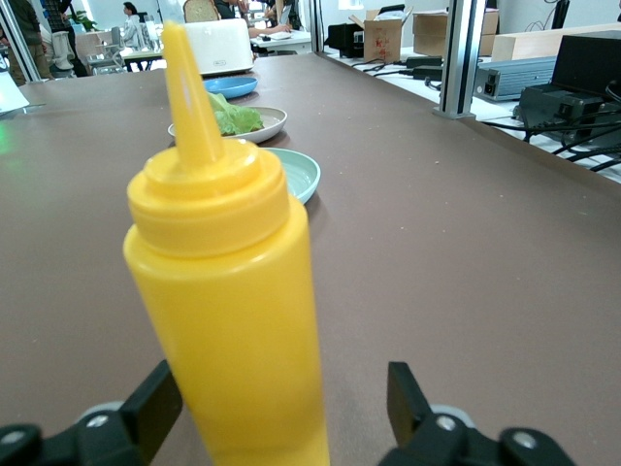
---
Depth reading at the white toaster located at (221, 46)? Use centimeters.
123.0

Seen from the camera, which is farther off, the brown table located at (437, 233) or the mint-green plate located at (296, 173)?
mint-green plate

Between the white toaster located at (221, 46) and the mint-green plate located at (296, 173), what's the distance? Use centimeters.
100.1

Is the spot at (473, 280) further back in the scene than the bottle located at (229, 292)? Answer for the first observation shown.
yep

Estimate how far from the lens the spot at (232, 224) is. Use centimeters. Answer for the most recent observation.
7.9

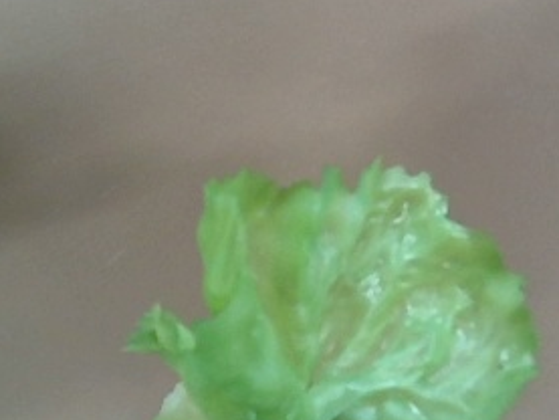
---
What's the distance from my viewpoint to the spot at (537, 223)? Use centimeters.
24.8

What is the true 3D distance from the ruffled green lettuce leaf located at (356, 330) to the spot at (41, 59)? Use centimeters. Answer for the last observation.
12.8

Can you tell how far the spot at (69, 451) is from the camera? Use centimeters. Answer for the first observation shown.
9.8

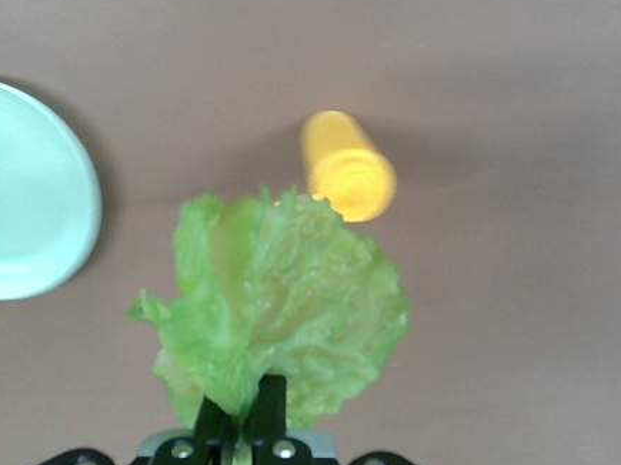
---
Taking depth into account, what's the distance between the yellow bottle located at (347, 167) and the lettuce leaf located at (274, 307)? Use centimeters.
19.0

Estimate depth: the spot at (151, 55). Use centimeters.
43.9

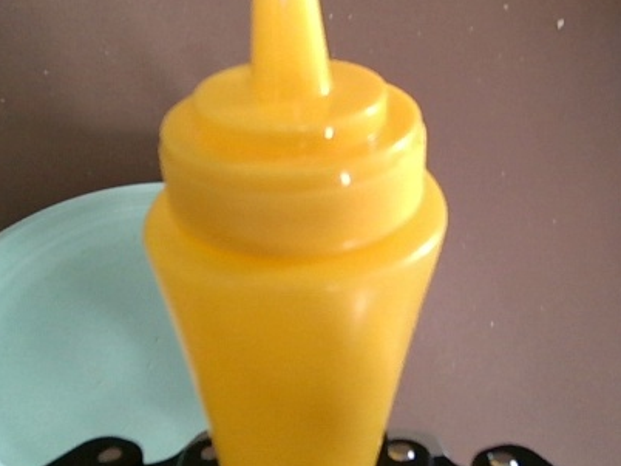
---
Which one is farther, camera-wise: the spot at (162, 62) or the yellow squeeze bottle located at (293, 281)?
spot at (162, 62)

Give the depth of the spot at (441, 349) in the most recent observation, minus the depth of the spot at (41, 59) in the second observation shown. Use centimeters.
12.5

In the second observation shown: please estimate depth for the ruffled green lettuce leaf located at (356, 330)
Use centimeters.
15.6

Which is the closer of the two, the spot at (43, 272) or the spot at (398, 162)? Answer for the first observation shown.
spot at (43, 272)

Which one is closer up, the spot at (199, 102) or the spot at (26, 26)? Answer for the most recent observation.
spot at (199, 102)

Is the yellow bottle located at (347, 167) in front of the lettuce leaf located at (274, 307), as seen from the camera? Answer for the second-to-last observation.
nope

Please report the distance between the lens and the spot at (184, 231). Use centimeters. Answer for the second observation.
25.5

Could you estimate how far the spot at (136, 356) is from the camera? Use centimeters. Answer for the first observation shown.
23.8

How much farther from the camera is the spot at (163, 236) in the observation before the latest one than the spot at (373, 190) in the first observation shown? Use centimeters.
7.9

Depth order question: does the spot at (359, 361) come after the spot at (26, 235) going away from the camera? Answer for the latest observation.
nope

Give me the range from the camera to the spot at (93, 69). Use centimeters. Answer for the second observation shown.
22.8

